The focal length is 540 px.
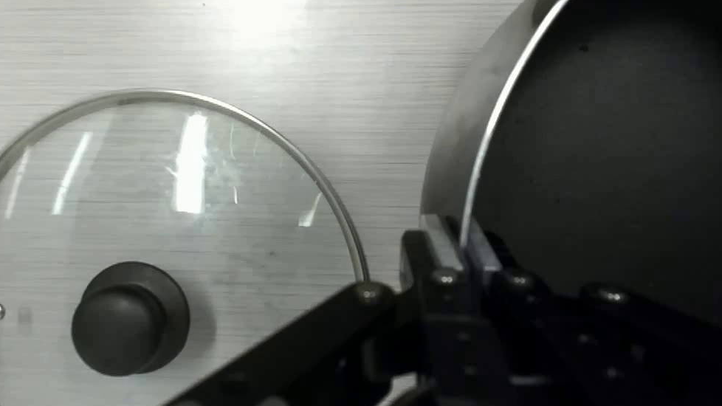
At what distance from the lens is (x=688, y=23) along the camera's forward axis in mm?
198

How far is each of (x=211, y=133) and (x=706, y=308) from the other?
10.03 inches

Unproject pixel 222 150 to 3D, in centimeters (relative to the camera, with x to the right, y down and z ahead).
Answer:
(-8.0, -3.0, 30.9)

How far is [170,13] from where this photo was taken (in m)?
0.306

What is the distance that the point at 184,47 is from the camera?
0.308 metres

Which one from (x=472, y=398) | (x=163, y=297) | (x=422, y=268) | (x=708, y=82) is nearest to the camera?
(x=472, y=398)

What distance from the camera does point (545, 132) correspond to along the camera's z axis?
0.671 feet

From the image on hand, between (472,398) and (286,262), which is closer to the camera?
(472,398)

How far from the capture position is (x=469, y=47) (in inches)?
11.84

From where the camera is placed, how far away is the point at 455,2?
11.76 inches

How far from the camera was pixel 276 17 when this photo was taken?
0.304 meters

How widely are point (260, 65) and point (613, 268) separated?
20.9 centimetres

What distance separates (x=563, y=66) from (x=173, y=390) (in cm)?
27.8

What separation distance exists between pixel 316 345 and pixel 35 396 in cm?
30.8

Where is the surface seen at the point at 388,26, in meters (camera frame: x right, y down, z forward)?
(0.015, -0.099, 0.302)

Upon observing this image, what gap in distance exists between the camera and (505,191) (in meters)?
0.206

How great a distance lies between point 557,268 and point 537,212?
24 millimetres

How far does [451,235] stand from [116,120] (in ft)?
0.772

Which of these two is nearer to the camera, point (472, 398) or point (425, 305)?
point (472, 398)

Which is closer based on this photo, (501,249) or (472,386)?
(472,386)

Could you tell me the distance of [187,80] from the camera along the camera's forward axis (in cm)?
31.0

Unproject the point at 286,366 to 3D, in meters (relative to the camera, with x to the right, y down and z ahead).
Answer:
(-0.013, 0.030, 0.098)

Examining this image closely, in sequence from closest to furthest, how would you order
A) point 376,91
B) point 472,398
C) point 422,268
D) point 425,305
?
point 472,398
point 425,305
point 422,268
point 376,91
